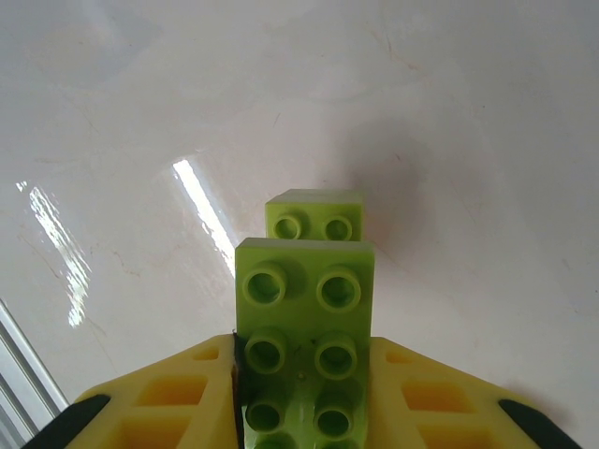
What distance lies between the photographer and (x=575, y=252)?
0.175 metres

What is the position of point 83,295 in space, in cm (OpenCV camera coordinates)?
(-14.1, 4.7, 24.1)

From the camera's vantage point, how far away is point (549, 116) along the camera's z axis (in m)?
0.165

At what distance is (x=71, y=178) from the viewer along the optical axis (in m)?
0.223

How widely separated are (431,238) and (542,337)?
0.077 meters

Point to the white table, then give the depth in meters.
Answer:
[449, 140], 0.176 meters

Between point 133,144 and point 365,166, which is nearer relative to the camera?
point 365,166

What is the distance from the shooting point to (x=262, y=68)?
186mm

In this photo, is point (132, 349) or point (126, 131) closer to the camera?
point (126, 131)

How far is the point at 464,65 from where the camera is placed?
0.167m

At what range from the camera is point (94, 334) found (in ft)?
0.810

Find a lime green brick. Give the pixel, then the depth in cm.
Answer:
(304,309), 8.4 cm

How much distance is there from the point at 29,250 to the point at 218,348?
0.742ft

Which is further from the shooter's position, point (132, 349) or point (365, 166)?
point (132, 349)

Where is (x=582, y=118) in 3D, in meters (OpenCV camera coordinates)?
(0.127, -0.047, 0.162)

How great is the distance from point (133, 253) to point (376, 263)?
0.146m

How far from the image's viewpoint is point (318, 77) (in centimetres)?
18.1

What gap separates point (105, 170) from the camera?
21.7cm
